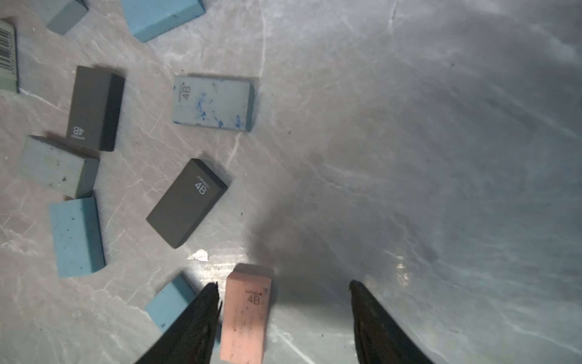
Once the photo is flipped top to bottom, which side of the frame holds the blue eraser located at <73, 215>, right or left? left
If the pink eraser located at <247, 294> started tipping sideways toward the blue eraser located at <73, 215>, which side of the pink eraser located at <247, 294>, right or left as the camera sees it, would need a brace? left
